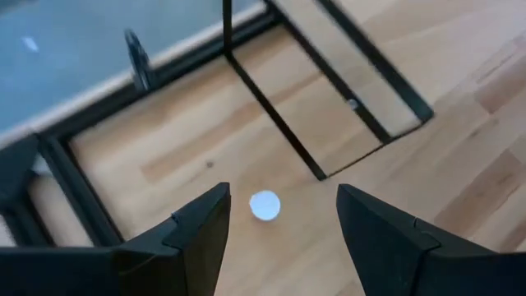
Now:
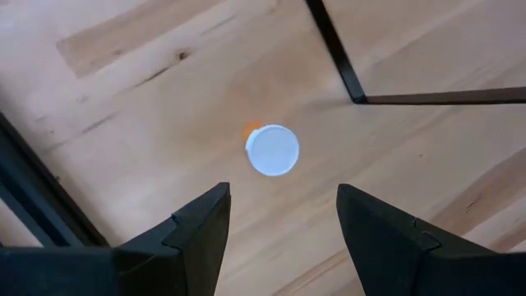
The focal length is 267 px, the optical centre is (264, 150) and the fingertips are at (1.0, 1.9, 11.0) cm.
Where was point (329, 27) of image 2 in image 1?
[295, 138]
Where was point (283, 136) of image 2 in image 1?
[271, 197]
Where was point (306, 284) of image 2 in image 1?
out of view
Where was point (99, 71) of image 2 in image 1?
[163, 180]
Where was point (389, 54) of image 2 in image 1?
[334, 149]
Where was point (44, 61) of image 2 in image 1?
[133, 177]
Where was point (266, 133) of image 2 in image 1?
[260, 195]
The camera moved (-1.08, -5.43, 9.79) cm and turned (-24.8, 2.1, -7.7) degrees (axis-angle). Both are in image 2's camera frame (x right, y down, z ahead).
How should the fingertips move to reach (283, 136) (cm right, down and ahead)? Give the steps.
In image 1: (271, 197)
Lens distortion: small
Without the rotation = (271, 197) rotated by (24.8, -2.1, 7.7) degrees = (263, 80)
Disparity in y = 80 - 136 = -56 px
Pixels from centre = 80 - 150 = -70 px
Depth = (focal length * move down - pixels from centre * move ahead) / disparity = (267 * (-5.43) - (-70) * 9.79) / (-56) = (-1449.81 - (-685.3)) / (-56) = -764.51 / (-56) = 13.7 cm
Right of the camera = (x - centre x) * depth / focal length = (283 - 264) * 13.7 / 267 = 1.0 cm
Down from the camera = (y - centre y) * depth / focal length = (136 - 150) * 13.7 / 267 = -0.7 cm
Offset = (right, down, depth) - fingertips = (1.0, -0.7, 13.7) - (1.0, 1.9, 11.0) = (0.0, -2.6, 2.7) cm
Between the fingers? no
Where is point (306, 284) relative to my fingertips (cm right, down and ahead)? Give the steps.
In image 1: out of view, so can't triangulate
Depth by eye ≈ 21.7 cm
Right of the camera = (x - centre x) * depth / focal length = (306 - 264) * 21.7 / 267 = 3.4 cm
Down from the camera = (y - centre y) * depth / focal length = (284 - 150) * 21.7 / 267 = 10.9 cm
Offset = (right, down, depth) - fingertips = (3.4, 10.9, 21.7) - (1.0, 1.9, 11.0) = (2.4, 9.0, 10.7) cm
Between the fingers? no
